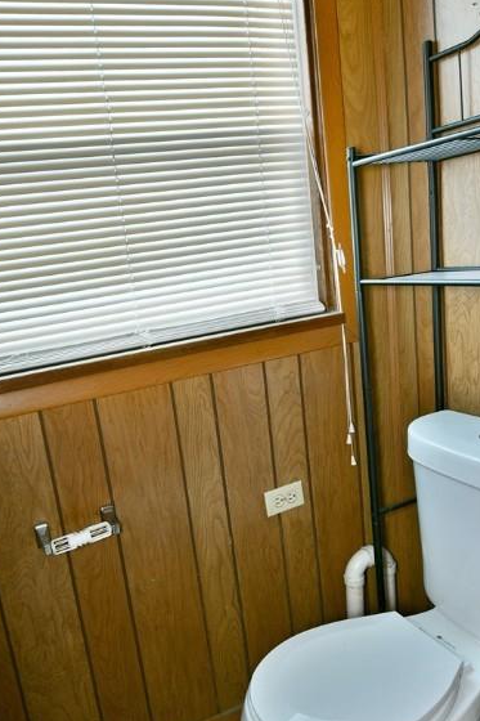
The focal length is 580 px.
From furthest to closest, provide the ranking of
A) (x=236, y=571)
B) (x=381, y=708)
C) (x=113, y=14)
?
(x=236, y=571), (x=113, y=14), (x=381, y=708)

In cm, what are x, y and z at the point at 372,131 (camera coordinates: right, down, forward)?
(33, -57, 150)

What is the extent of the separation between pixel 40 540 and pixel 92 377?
0.38 meters

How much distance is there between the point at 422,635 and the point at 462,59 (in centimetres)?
126

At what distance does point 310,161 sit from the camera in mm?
1472

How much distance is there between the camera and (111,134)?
1.25 m

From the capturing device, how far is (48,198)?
3.97 feet

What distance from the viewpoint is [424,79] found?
142cm

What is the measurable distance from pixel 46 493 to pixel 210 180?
2.65ft

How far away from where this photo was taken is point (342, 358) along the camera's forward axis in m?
1.52

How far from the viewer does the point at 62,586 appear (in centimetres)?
128

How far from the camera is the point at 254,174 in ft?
4.69

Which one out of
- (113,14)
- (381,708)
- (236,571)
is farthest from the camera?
(236,571)

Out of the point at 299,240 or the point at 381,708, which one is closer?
the point at 381,708

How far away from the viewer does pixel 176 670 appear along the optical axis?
1.44 metres

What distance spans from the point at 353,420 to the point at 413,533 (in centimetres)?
42

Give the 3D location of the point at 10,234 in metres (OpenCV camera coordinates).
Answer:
(-0.48, -0.26, 1.18)

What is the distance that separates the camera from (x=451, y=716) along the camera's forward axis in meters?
1.07

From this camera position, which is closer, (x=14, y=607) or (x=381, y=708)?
(x=381, y=708)

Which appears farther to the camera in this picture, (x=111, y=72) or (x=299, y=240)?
(x=299, y=240)

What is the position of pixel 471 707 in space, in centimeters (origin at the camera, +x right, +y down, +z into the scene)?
(44, 66, 109)

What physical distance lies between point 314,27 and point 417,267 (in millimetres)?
626

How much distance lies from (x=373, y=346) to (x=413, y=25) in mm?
769
